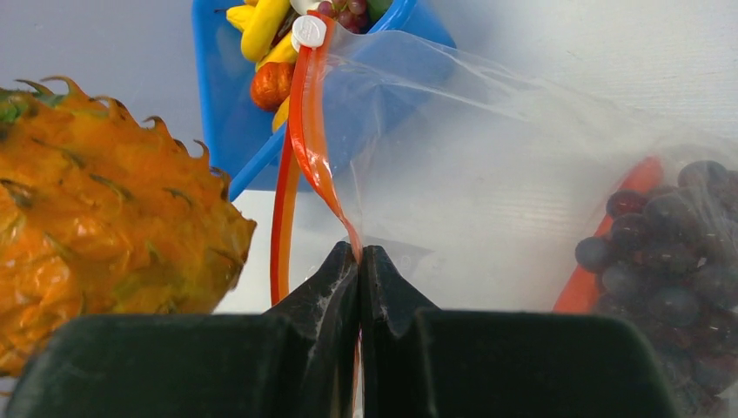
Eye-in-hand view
Range to the point at (252, 117)?
Answer: 51.0 cm
What distance is the carrot at (578, 293) from the camera at?
Answer: 26.4 cm
Tell me: the point at (395, 118) or the point at (426, 36), which is nearer the camera?
Answer: The point at (426, 36)
Is the point at (552, 145) more in the foreground than the point at (641, 226)? True or false?
Answer: False
How far back from the lens is the point at (562, 250)?
Answer: 27.5 cm
What depth does the camera see the point at (631, 148) at?
Answer: 26.1 cm
